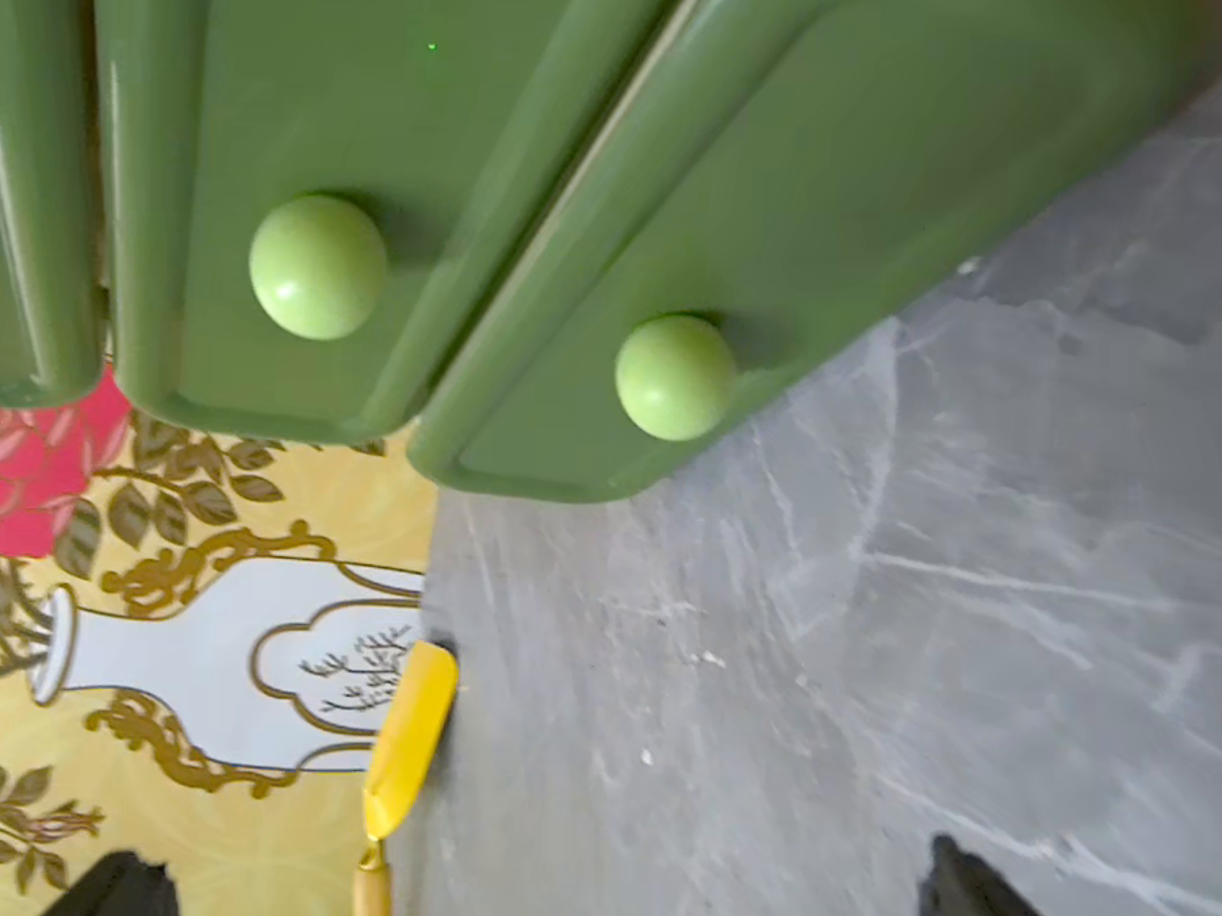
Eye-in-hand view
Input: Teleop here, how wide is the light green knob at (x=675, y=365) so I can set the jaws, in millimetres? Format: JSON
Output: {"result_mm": 22}
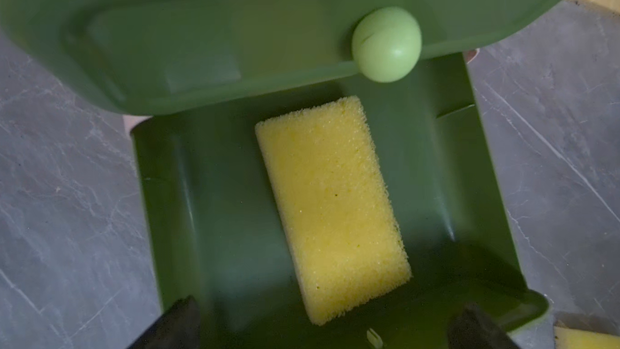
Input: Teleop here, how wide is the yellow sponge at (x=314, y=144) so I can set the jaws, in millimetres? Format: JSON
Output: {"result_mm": 67}
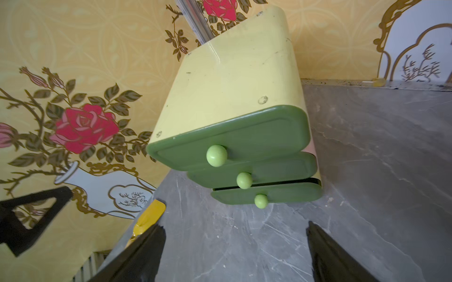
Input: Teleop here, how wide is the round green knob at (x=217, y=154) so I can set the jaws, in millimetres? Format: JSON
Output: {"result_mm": 23}
